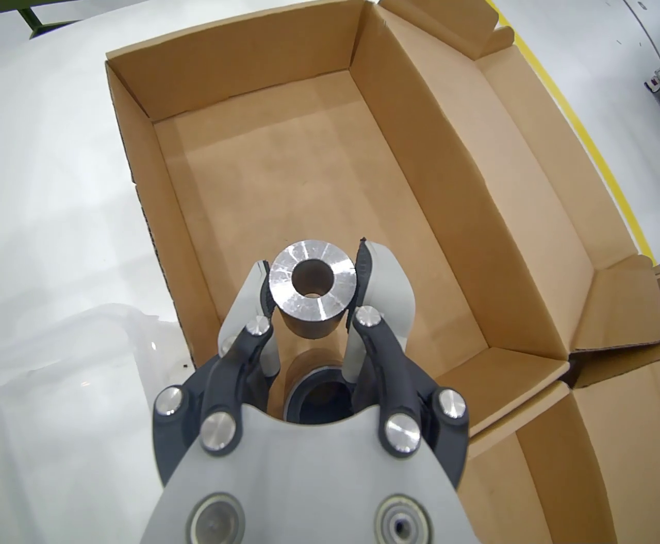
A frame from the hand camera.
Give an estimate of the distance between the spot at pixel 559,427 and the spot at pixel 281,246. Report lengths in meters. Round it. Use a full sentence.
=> A string stretched from the spot at pixel 559,427 to the spot at pixel 281,246 would measure 0.25m.
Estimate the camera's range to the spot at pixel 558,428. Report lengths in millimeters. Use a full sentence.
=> The distance between the lens and the spot at pixel 558,428 is 157mm.
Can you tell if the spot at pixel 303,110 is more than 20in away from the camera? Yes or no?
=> No.
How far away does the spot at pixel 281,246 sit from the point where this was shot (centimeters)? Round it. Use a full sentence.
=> Seen from the camera, the spot at pixel 281,246 lies at a depth of 21cm.
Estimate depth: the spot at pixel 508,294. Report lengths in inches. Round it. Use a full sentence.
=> Looking through the camera, the spot at pixel 508,294 is about 7in away.
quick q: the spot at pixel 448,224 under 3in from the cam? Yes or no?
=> No.
